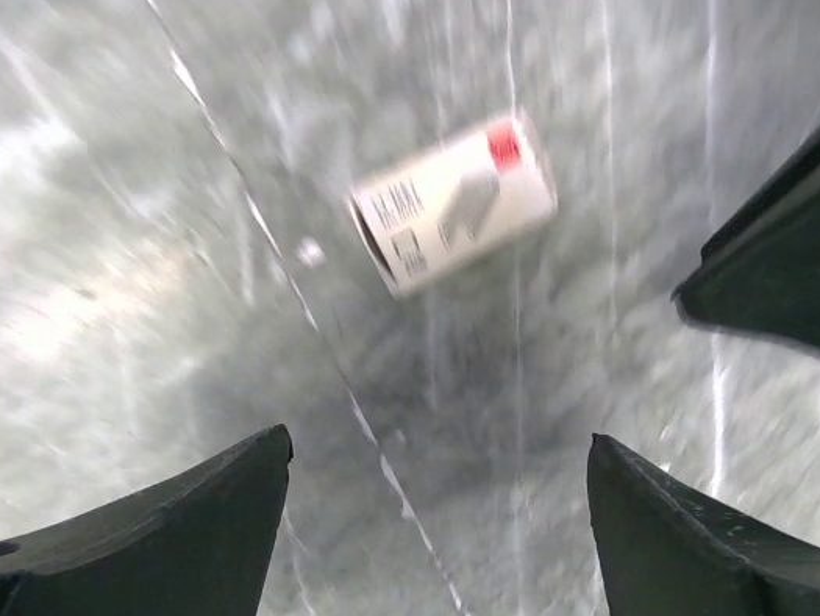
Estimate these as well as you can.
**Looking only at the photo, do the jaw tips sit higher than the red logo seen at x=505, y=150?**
No.

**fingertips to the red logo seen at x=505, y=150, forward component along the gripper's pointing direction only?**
About 7.9 cm.

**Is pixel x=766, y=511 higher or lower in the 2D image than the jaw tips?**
Lower.

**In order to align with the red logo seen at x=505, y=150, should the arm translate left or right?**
right

